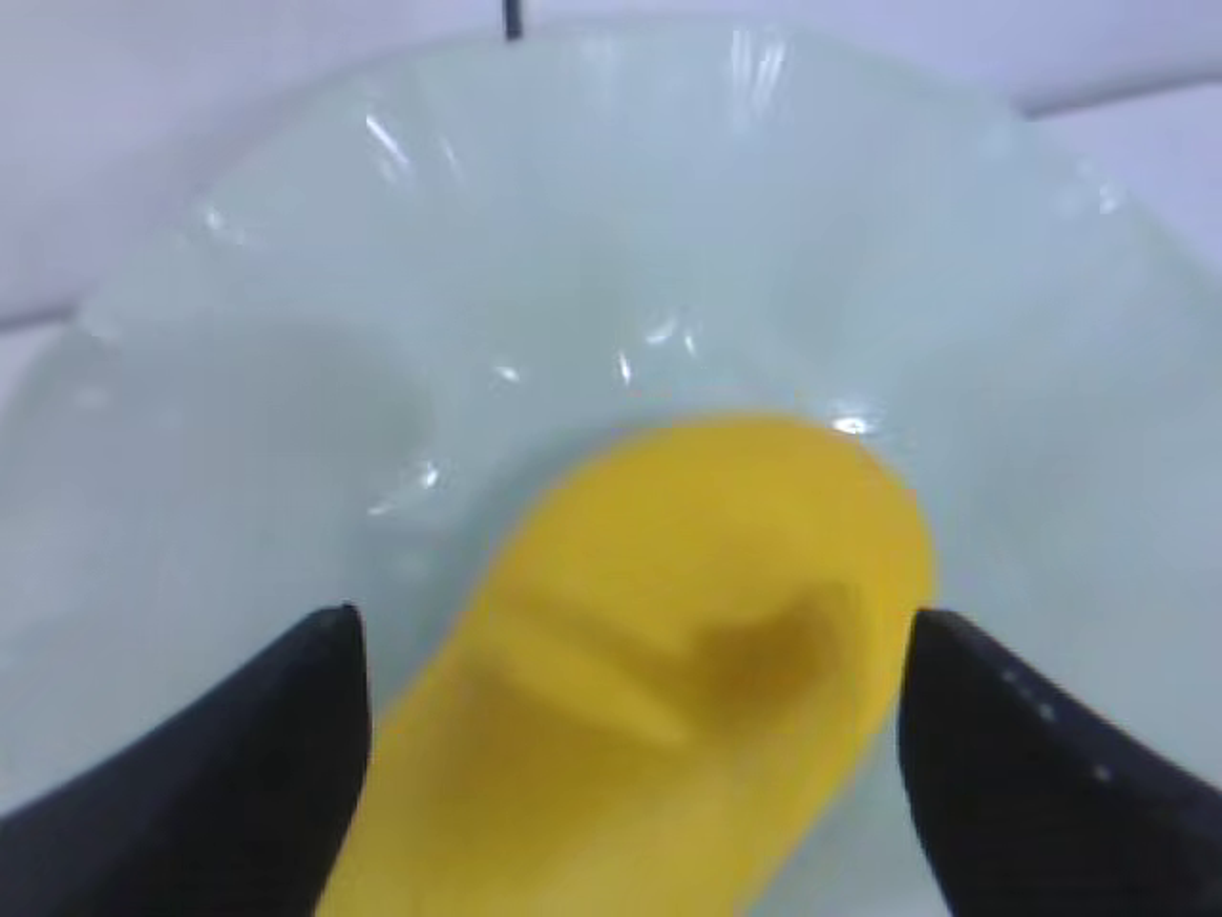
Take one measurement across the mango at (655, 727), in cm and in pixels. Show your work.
Physical size ≈ 6.0 cm
Endpoints: (473, 600), (805, 832)
Size in pixels = √((805 − 473)² + (832 − 600)²) = 405 px
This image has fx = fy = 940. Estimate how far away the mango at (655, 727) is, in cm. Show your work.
Distance = focal length × physical size / size in pixels = 940 × 6.0 / 405 = 13.9 cm
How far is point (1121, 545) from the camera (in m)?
0.17
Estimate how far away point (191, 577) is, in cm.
16.4
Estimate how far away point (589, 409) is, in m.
0.20
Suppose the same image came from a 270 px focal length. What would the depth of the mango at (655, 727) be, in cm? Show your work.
Distance = focal length × physical size / size in pixels = 270 × 6.0 / 405 = 4.0 cm
